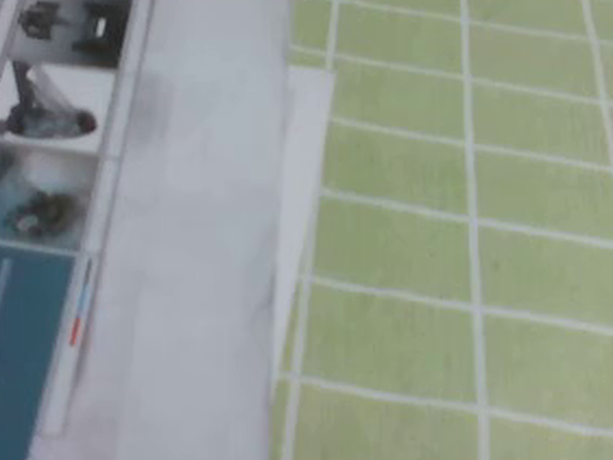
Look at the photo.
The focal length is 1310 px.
Query: Find the distance between the surface at (406, 434) and the surface at (555, 291). Answer in centimeters.
Result: 6.5 centimetres
Query: Give an estimate of the distance between the surface at (537, 443) and the surface at (400, 40). Answer in centimeters.
Result: 15.1 centimetres
Query: Estimate the distance from the camera to the surface at (522, 264). Answer in centimeters.
Result: 32.4 centimetres
Query: Does the surface at (400, 40) or the surface at (461, 376) sit farther from the camera?
Result: the surface at (400, 40)
